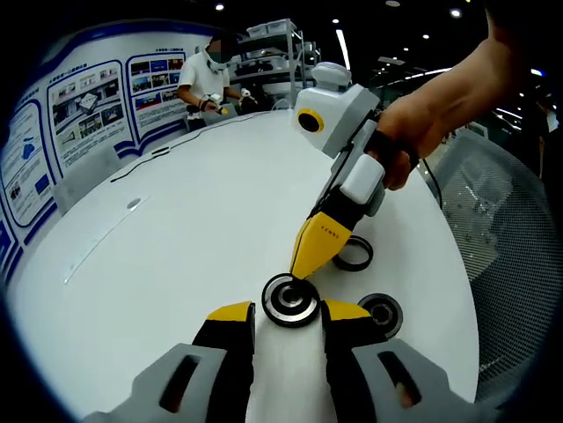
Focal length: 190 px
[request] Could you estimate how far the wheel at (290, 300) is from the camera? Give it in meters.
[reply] About 0.132 m.
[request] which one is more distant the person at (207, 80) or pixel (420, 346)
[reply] The person at (207, 80).
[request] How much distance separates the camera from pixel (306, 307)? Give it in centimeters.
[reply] About 12.7 cm.
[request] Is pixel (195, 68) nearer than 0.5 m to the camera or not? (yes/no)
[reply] No.
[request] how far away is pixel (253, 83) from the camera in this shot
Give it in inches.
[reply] About 96.5 in.
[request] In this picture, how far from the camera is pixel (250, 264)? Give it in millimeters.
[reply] About 186 mm.
